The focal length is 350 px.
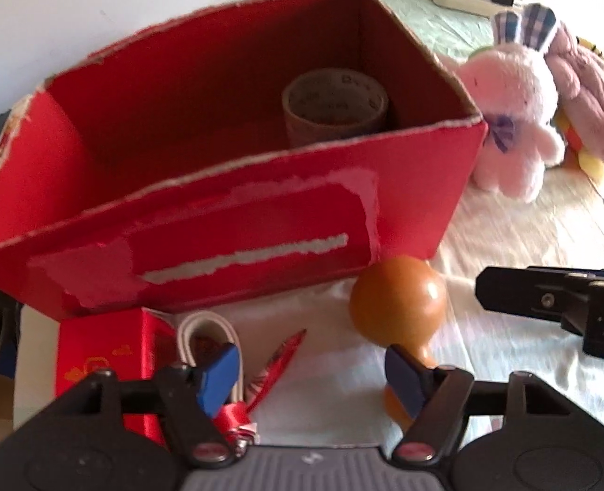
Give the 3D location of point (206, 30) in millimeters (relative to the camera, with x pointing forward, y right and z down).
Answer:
(242, -80, -179)

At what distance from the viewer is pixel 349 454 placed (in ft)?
0.19

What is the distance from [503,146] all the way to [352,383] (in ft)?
0.68

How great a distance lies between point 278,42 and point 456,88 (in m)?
0.18

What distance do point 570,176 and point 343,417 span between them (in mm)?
312

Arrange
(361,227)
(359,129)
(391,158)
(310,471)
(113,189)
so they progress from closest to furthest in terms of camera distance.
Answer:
(310,471) < (391,158) < (361,227) < (359,129) < (113,189)

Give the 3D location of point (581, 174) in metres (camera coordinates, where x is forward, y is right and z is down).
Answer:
(0.273, 0.287, -0.081)

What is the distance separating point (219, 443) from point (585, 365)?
0.858 ft

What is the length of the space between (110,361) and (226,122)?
0.24 m

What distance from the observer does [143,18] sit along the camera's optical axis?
1.748 ft

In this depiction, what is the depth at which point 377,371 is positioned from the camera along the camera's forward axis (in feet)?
0.70

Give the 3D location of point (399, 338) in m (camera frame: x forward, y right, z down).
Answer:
(0.190, 0.056, 0.052)

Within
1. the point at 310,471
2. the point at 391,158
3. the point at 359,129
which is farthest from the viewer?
the point at 359,129

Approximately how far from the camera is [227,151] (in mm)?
317

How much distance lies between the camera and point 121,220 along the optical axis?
14.5 cm

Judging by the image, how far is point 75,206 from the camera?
0.27 meters

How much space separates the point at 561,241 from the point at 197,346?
30.1 cm

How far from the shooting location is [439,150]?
5.88 inches

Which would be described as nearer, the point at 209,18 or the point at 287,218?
the point at 287,218

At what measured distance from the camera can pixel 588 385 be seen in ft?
0.58

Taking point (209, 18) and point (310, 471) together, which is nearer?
point (310, 471)

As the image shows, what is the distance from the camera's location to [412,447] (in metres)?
0.06
